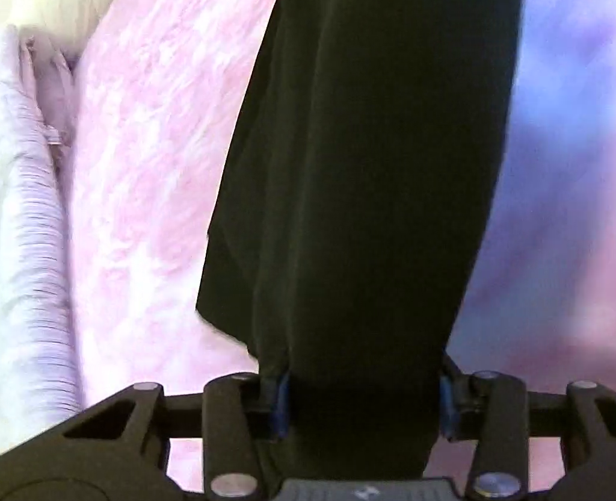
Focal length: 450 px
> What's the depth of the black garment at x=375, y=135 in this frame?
9.8 centimetres.
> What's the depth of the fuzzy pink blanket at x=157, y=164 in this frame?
51.1 centimetres.
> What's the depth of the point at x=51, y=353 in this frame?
54.4 centimetres.
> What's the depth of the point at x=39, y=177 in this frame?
71.3 centimetres.
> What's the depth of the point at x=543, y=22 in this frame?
20.7 centimetres.
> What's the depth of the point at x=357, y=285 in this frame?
10.6 centimetres.
